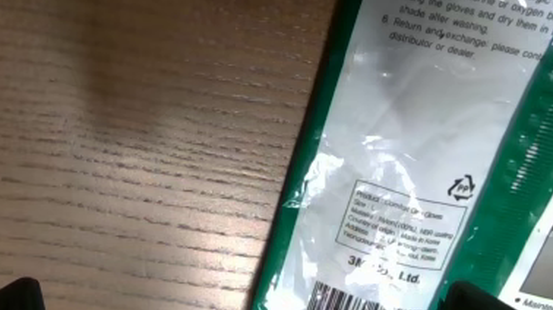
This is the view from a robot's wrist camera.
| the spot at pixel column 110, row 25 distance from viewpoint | 12.7 cm |
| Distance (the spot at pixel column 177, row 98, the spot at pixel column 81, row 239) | 5.8 cm |
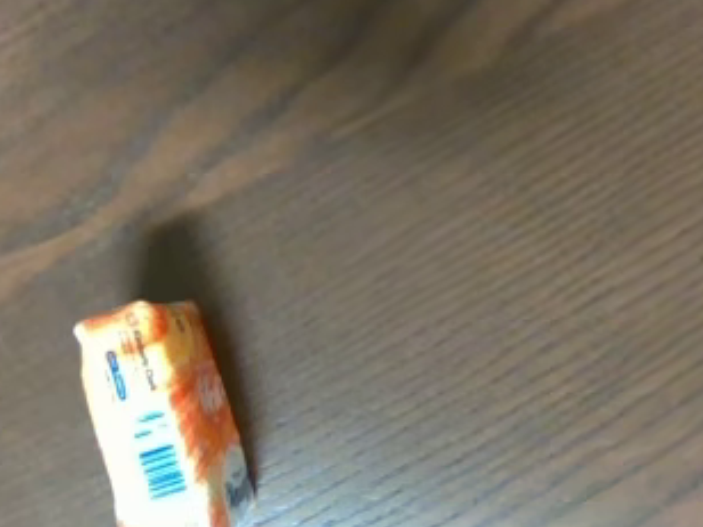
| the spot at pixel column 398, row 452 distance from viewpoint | 25.1 cm |
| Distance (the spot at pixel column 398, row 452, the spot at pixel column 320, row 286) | 6.3 cm |
